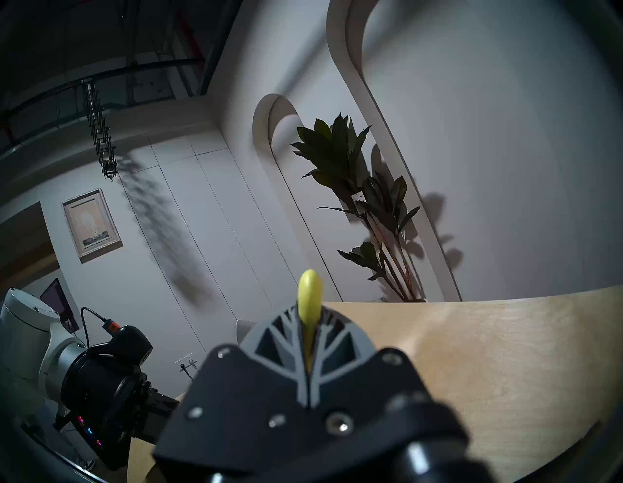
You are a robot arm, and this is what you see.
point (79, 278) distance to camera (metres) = 1.72
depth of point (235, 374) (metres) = 0.07
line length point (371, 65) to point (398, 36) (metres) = 0.25
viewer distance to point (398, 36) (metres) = 1.17
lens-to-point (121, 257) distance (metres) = 1.95
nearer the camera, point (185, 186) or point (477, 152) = point (477, 152)
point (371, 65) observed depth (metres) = 1.38
